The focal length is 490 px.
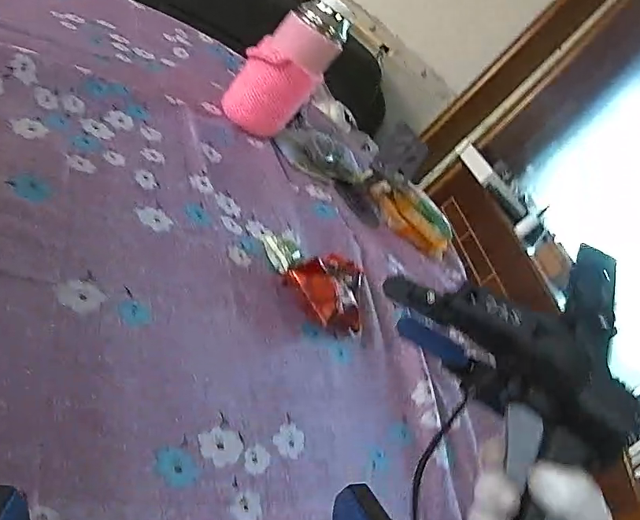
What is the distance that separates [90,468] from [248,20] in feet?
5.061

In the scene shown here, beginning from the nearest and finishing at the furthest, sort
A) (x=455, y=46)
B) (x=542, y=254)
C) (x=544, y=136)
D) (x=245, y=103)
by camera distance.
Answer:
(x=245, y=103) < (x=542, y=254) < (x=544, y=136) < (x=455, y=46)

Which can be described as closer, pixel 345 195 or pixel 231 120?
pixel 231 120

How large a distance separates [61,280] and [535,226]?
1457mm

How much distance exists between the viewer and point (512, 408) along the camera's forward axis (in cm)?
24.8

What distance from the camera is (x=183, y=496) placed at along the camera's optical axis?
188mm

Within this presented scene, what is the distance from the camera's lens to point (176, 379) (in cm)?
23.2

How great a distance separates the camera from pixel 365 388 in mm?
358

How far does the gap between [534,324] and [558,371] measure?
2.6cm

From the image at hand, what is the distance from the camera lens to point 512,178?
1592 mm

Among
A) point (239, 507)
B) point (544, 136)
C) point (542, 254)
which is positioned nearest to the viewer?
point (239, 507)

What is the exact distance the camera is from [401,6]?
5.637 feet

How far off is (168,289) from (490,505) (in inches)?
8.50

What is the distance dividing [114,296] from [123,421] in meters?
0.073

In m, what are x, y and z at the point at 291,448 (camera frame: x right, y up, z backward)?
(-0.013, -0.105, -0.259)

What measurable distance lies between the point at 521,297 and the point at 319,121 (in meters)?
0.739

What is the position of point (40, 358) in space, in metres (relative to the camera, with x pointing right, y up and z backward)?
(-0.120, -0.040, -0.182)

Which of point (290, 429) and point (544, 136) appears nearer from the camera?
point (290, 429)

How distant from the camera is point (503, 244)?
4.278 feet

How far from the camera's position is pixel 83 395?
18.6cm

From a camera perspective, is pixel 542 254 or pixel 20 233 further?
pixel 542 254

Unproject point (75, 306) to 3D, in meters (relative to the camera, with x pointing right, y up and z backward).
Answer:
(-0.119, -0.020, -0.215)

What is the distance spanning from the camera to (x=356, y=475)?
0.286 m
